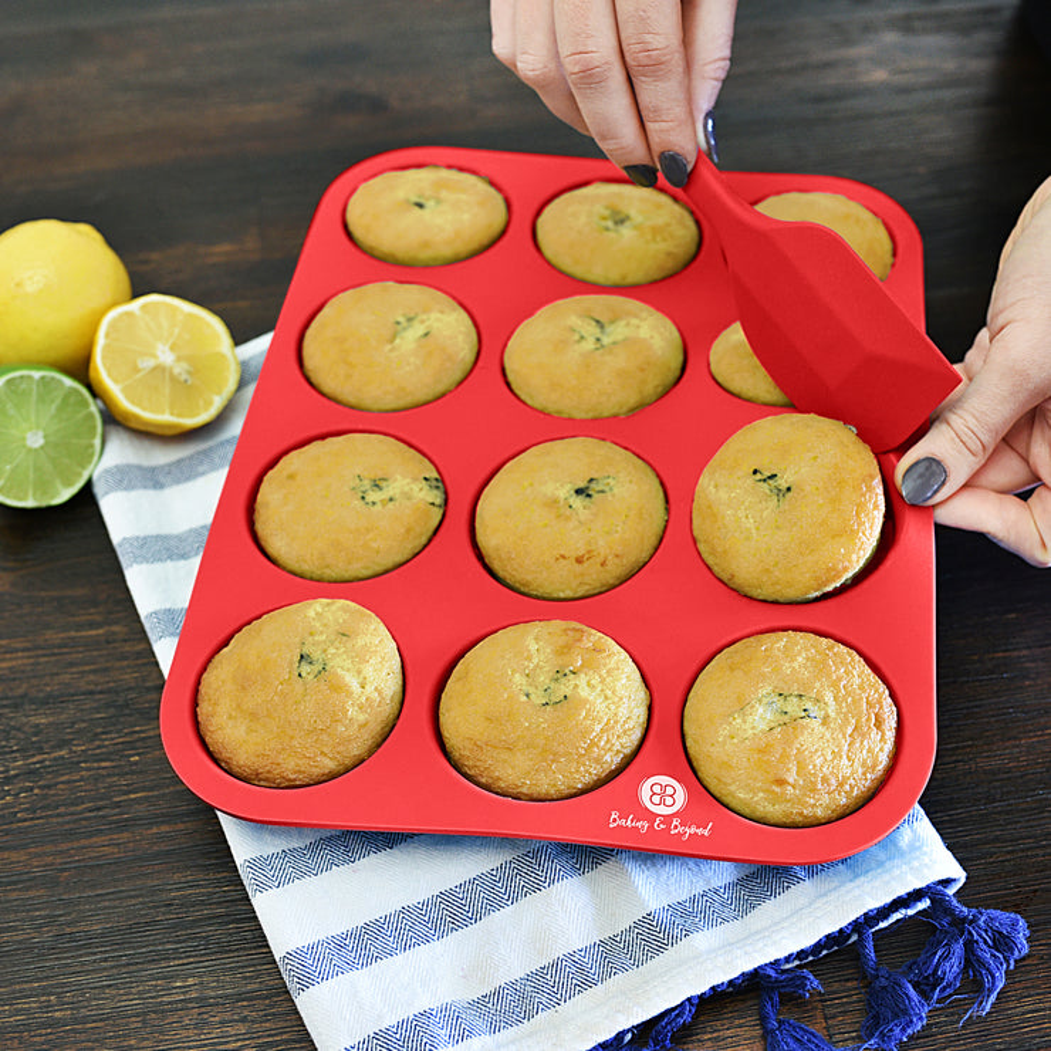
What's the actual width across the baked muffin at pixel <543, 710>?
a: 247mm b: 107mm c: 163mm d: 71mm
d: 71mm
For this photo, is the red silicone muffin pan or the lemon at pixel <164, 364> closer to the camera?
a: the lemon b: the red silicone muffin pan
b: the red silicone muffin pan
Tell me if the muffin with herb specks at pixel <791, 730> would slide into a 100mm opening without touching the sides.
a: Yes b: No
a: Yes
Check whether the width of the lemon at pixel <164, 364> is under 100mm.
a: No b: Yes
b: Yes
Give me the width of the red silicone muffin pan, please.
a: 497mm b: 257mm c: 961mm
b: 257mm
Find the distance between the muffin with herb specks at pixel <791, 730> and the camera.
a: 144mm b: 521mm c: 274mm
b: 521mm
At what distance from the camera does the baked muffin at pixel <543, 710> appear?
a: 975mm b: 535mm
b: 535mm
